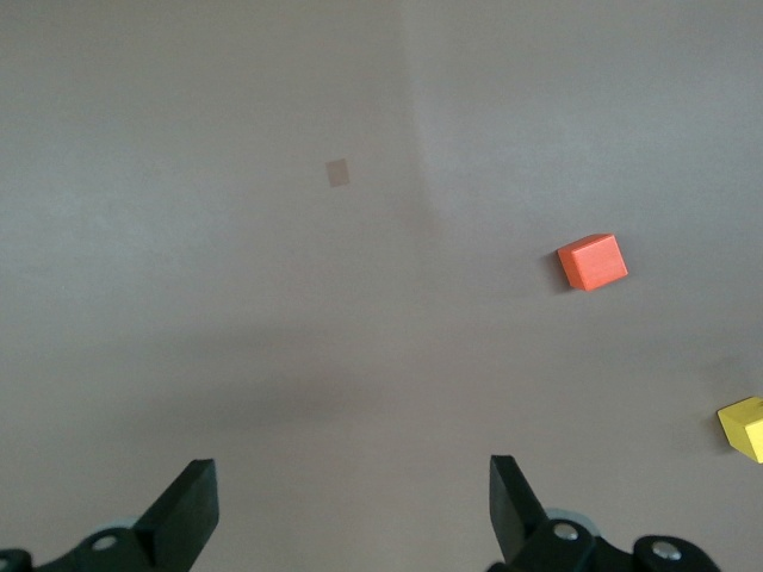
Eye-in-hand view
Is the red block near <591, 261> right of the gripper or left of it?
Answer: right
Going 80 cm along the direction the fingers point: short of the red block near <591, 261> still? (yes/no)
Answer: no
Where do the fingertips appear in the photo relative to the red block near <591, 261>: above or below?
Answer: below
